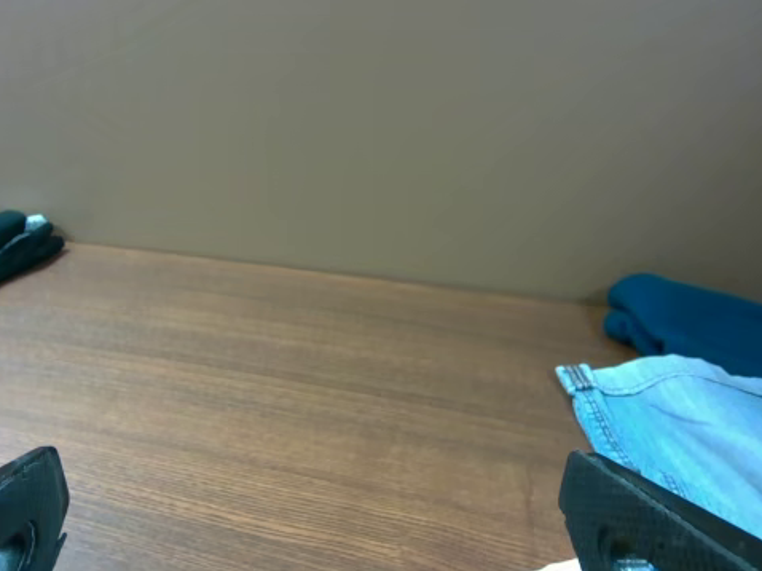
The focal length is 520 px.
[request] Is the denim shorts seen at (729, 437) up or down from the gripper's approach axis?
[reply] Down.
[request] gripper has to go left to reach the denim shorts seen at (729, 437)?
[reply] Nope.
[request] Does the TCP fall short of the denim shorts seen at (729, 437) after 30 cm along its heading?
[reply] Nope.
